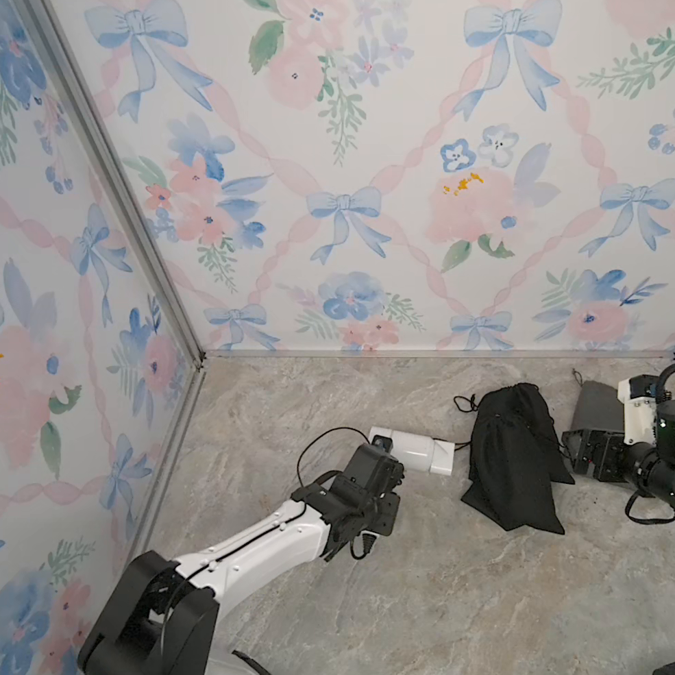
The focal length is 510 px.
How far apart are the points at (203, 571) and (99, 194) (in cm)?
76.6
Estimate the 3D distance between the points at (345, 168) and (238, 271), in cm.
32.6
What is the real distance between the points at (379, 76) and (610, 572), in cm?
91.8
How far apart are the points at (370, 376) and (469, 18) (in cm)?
68.8
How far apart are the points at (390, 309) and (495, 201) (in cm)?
33.4
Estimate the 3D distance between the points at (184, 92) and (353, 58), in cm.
27.9
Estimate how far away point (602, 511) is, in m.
0.973
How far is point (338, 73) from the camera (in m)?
0.809
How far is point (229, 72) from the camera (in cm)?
80.8
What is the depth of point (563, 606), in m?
0.863
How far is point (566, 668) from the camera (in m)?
0.804
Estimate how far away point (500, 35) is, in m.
0.774
